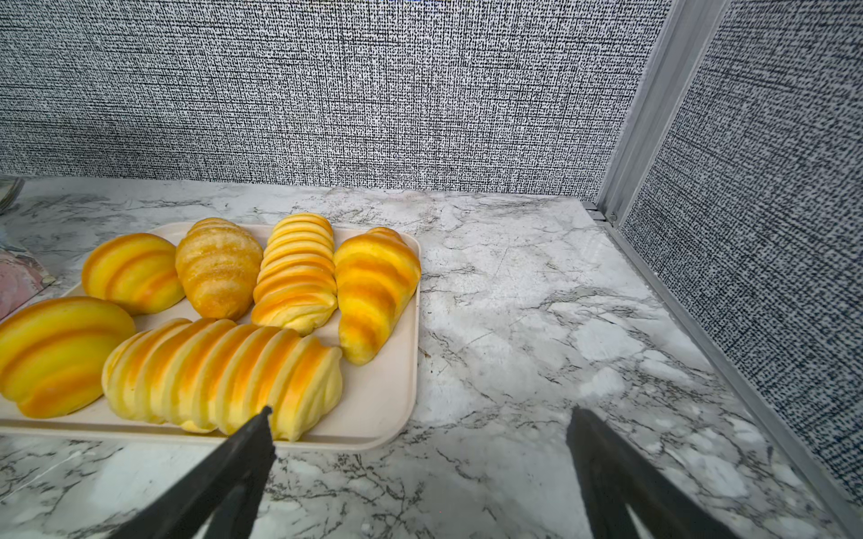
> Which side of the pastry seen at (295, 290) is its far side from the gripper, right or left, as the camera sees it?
Left.
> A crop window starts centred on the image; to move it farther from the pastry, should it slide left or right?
Right.
